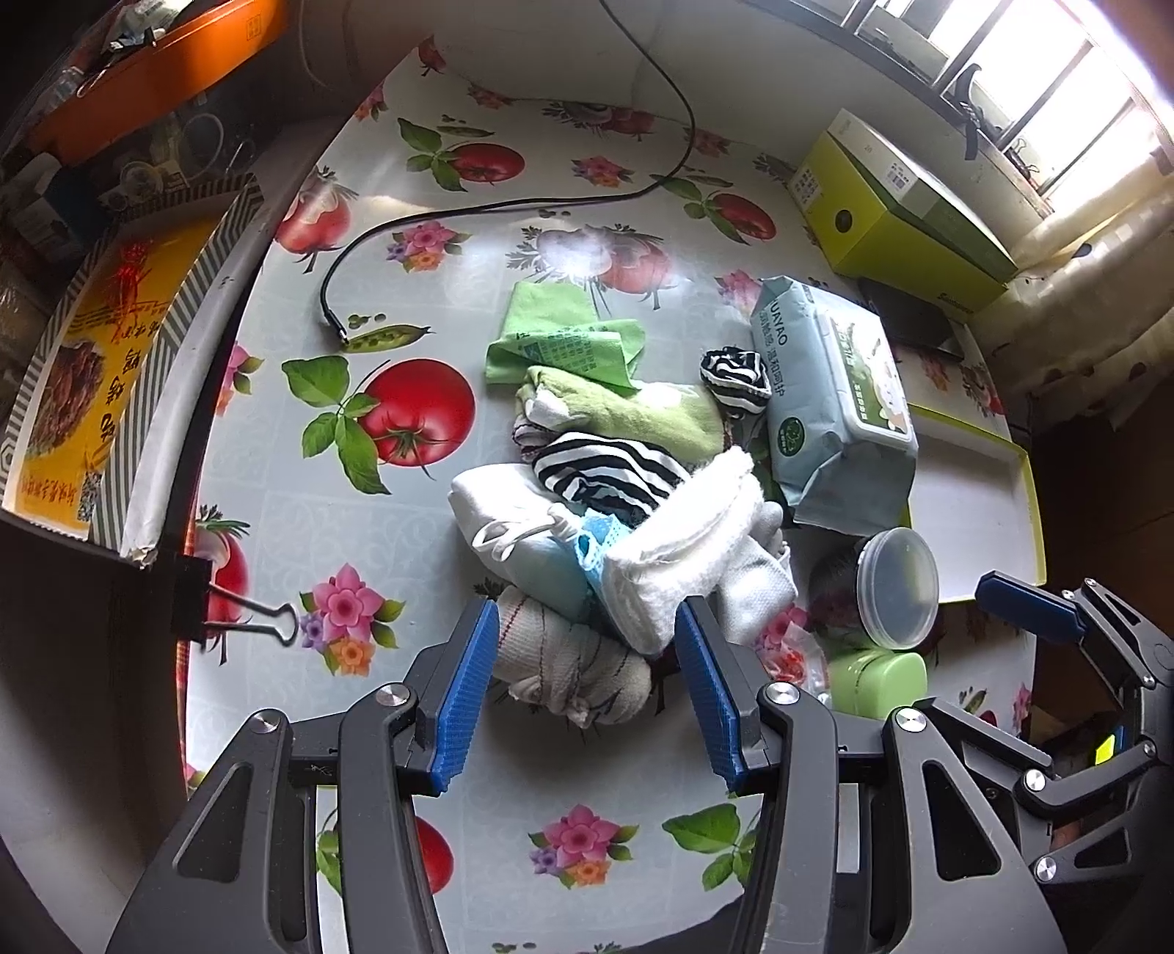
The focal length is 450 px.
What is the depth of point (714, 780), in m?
0.215
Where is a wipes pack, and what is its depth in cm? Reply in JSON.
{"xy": [837, 412], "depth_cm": 22.3}
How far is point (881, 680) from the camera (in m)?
0.187
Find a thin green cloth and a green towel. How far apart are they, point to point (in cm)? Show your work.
Thin green cloth: at (564, 343), depth ≈ 23.6 cm
Green towel: at (679, 419), depth ≈ 22.6 cm
Offset across the image ≈ 7.4 cm
Depth offset = 23.6 - 22.6 = 1.0 cm
Distance = sqrt(offset across the image^2 + depth offset^2) = sqrt(7.4^2 + 1.0^2) = 7.5 cm
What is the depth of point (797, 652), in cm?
22.6
